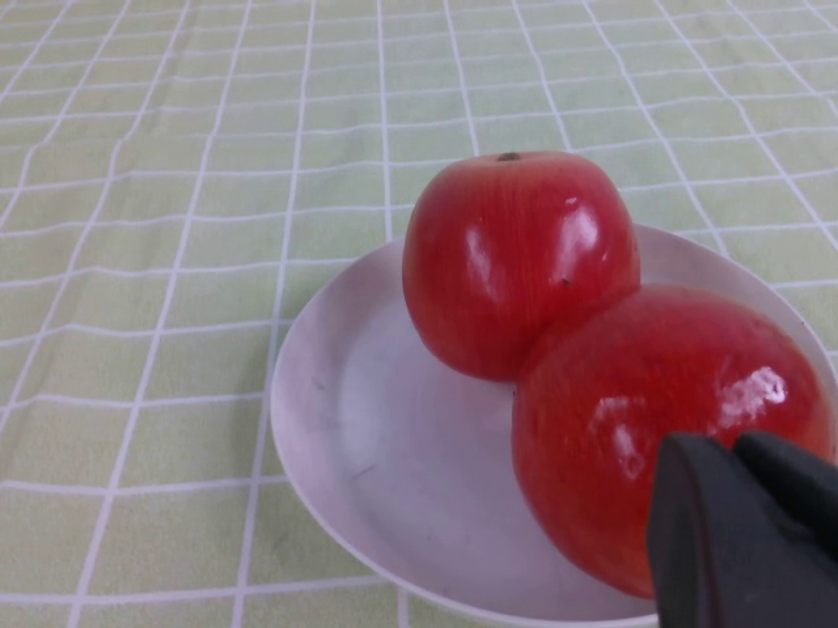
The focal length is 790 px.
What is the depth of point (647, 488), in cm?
17.9
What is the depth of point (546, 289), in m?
0.23
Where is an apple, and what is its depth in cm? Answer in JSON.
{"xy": [519, 238], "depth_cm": 23.1}
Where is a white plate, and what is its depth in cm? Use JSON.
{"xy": [390, 438], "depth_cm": 27.3}
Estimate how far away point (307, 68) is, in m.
0.51
